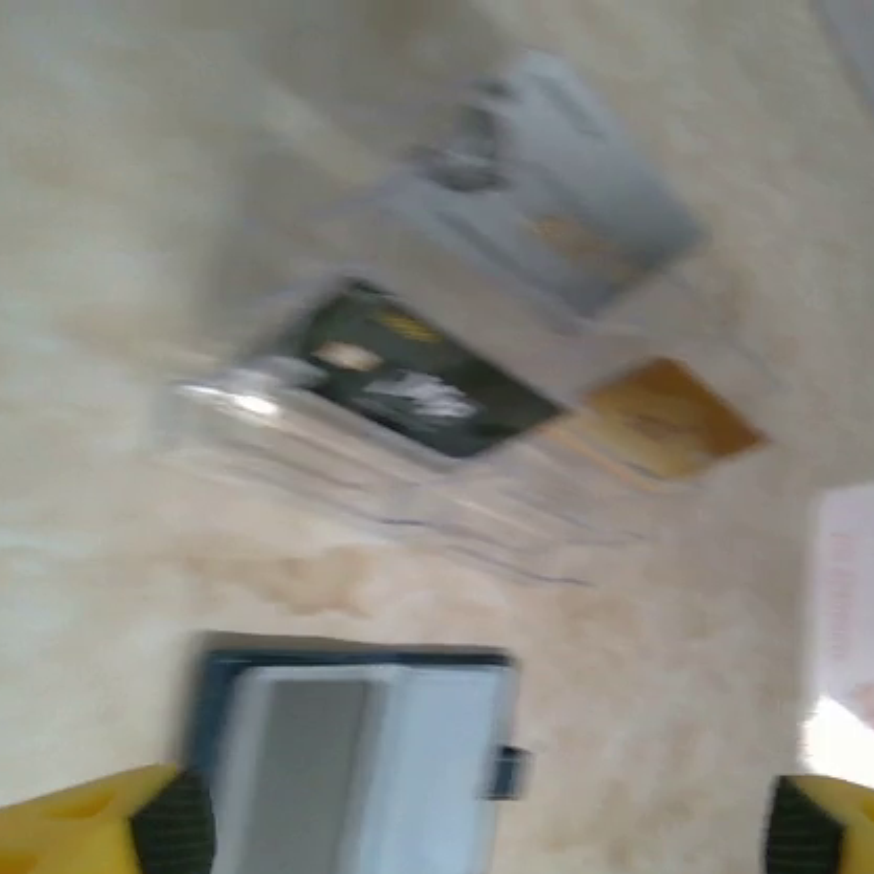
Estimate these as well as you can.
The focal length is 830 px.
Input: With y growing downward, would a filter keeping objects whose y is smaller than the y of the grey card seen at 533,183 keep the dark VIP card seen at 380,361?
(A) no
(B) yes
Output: A
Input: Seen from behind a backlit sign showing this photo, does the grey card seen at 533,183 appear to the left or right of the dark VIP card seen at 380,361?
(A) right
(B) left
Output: B
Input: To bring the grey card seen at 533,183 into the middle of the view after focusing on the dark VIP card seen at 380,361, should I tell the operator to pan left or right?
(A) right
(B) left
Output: A
